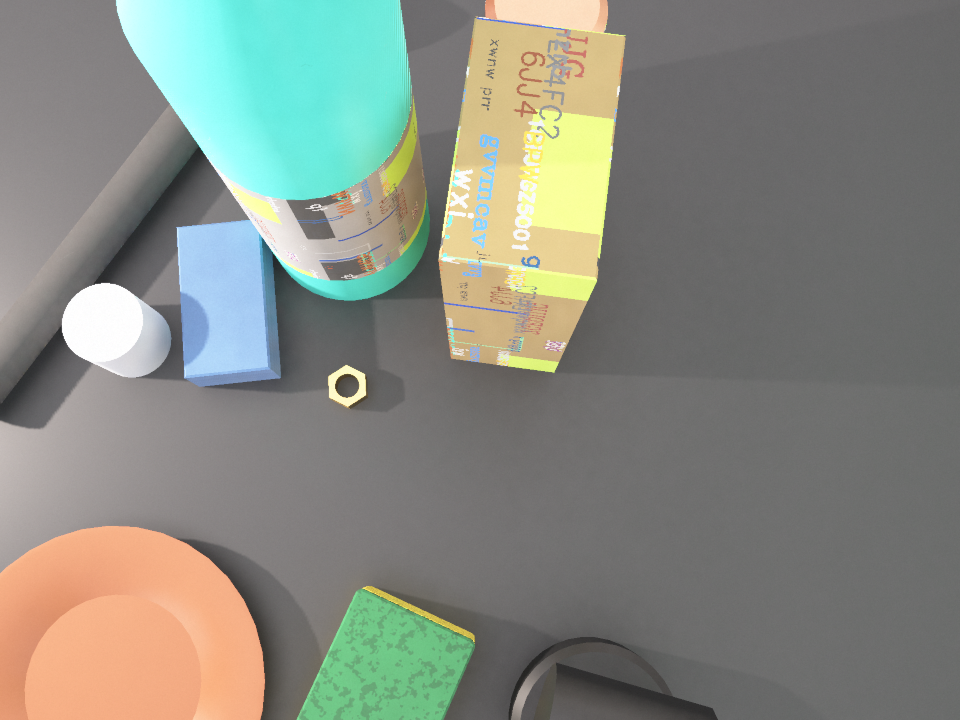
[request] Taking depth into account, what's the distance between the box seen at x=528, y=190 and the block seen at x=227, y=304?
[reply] Taking depth into account, the box seen at x=528, y=190 and the block seen at x=227, y=304 are 21.3 cm apart.
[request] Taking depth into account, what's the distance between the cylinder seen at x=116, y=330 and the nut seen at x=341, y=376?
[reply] Taking depth into account, the cylinder seen at x=116, y=330 and the nut seen at x=341, y=376 are 11.4 cm apart.
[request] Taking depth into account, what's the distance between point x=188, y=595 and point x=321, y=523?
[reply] Taking depth into account, point x=188, y=595 and point x=321, y=523 are 7.4 cm apart.
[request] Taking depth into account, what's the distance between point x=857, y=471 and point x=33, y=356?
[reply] Taking depth into account, point x=857, y=471 and point x=33, y=356 are 43.7 cm apart.
